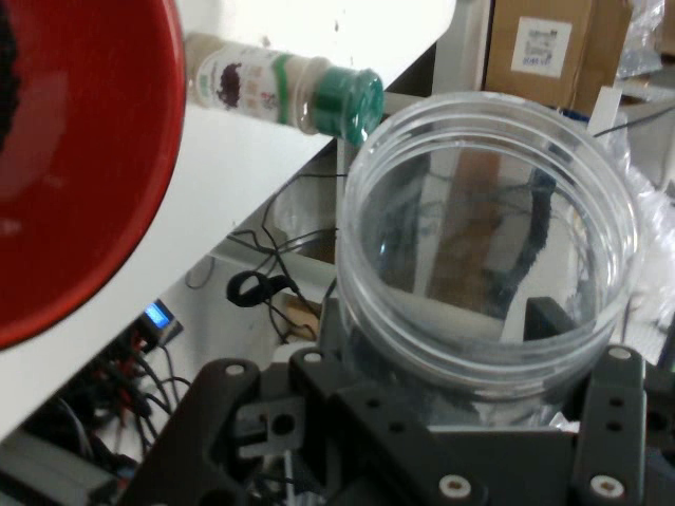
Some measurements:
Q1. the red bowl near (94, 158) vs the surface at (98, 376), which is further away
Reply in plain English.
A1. The surface at (98, 376) is further.

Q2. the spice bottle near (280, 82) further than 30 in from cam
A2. No

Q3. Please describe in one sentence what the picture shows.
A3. A black robotic gripper holds a clear, open jar beside a white table bearing a red bowl and a small green-capped bottle lying on its side, with cables and cardboard boxes in the background.

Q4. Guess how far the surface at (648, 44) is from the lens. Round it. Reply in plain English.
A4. Looks like 51 in.

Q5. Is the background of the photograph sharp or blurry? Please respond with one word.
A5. Blurry

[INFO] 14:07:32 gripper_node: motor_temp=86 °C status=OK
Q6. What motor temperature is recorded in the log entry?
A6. 86 °C

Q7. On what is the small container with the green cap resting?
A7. On a white tabletop

